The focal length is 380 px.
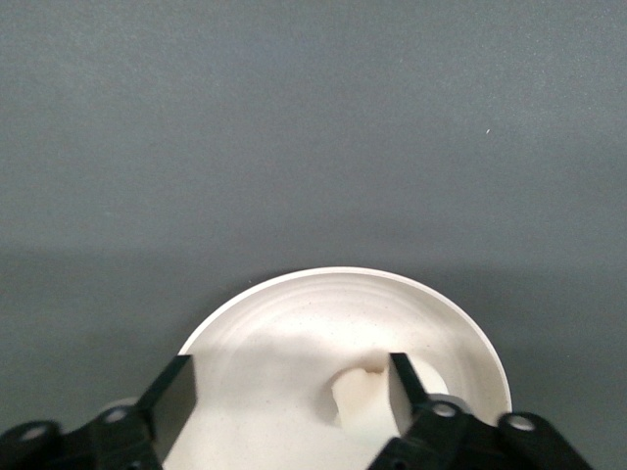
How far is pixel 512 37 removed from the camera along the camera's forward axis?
0.20 metres

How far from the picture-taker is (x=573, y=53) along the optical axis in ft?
0.65

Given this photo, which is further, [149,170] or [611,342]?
[611,342]

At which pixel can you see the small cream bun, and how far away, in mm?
(360, 401), 210 mm

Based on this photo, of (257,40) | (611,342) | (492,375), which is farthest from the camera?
(611,342)

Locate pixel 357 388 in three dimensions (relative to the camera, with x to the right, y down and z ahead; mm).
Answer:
(23, 86, 218)

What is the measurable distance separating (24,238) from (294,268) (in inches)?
5.90

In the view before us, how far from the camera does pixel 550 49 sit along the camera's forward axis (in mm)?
198

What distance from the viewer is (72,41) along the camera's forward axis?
188 millimetres

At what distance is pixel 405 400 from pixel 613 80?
0.673 feet

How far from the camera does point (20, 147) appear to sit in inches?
7.78

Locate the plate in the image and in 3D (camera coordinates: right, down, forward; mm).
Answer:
(293, 322), at (-13, 48, 216)

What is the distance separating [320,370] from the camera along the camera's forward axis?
22.7 cm

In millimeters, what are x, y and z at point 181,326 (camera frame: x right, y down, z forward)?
(-79, 51, 221)

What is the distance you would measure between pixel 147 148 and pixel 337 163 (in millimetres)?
101

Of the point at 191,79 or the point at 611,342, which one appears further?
the point at 611,342

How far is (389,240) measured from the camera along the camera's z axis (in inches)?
8.50

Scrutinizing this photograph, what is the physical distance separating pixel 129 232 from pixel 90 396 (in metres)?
0.11

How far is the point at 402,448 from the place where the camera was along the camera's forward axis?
0.284 feet
